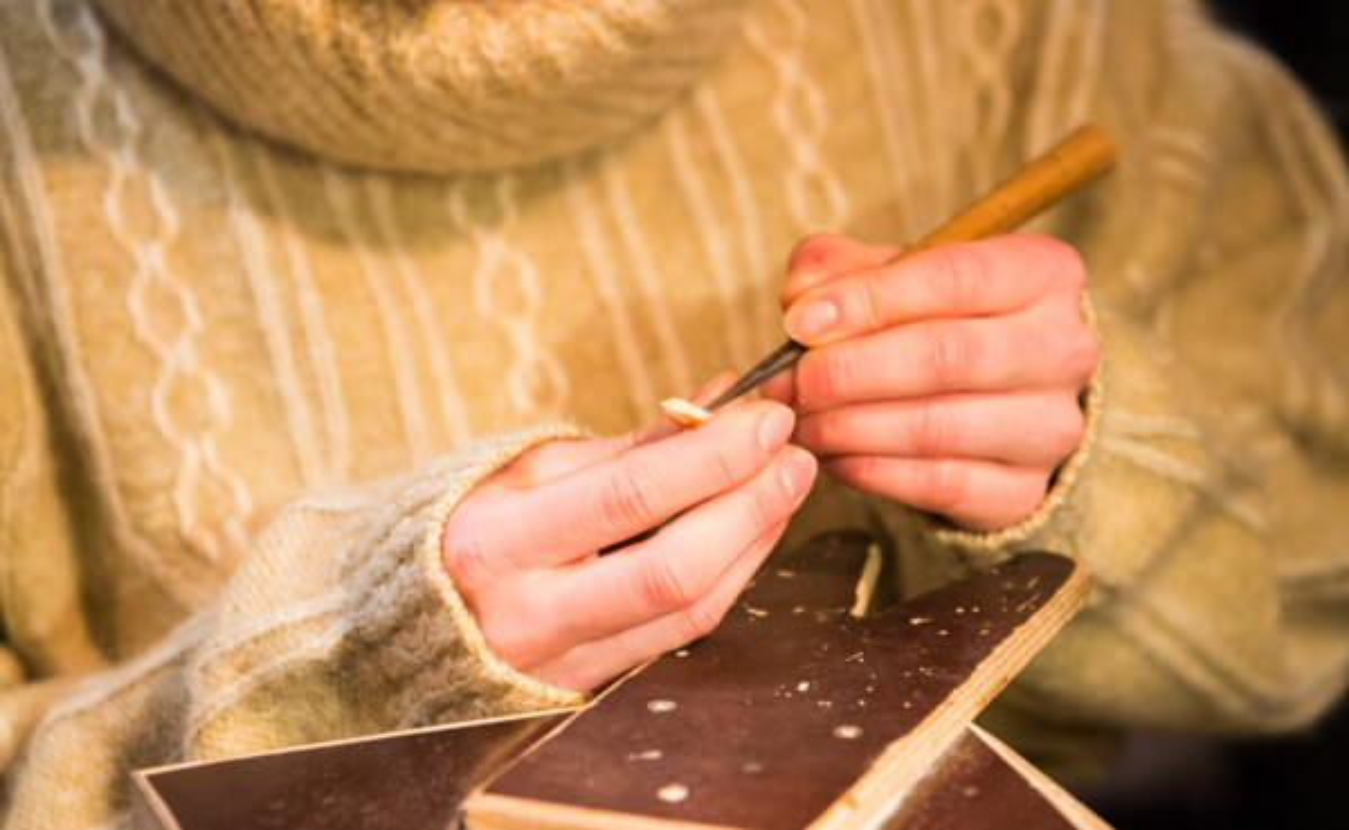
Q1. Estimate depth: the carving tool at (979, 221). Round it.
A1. ~0.54 m

